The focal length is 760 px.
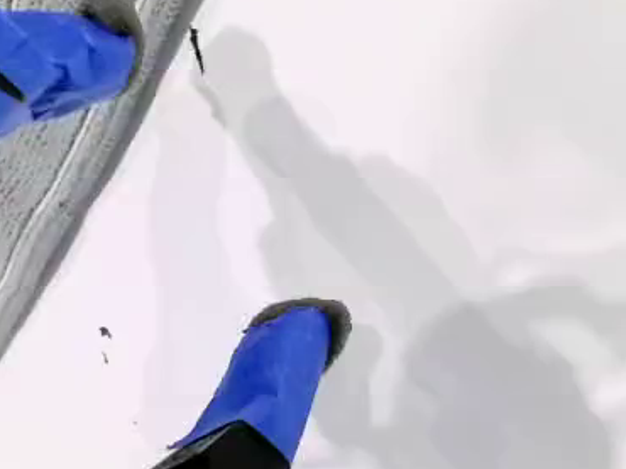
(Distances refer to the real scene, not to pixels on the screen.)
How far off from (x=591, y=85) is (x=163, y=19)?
92mm

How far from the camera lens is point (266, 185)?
0.173 meters

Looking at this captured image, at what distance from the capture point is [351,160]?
0.164 meters

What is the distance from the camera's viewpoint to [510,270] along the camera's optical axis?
0.158m

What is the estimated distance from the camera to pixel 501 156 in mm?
152

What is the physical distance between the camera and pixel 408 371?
0.176 m

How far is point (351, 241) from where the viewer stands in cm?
17.0

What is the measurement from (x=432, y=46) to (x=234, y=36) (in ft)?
0.141

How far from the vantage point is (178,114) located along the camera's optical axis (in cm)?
17.7

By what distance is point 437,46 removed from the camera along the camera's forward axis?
150 mm

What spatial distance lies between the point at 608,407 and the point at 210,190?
0.330 ft

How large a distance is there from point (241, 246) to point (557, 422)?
0.269ft

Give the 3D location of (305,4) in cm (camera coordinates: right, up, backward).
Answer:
(-0.1, 4.7, -15.6)

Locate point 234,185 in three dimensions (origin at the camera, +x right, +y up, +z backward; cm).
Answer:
(-1.8, 1.1, -17.7)

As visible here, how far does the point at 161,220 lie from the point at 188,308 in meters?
0.023

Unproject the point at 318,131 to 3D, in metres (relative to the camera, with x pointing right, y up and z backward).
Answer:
(0.001, 0.022, -0.165)

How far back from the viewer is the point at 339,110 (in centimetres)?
16.2

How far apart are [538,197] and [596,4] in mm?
38
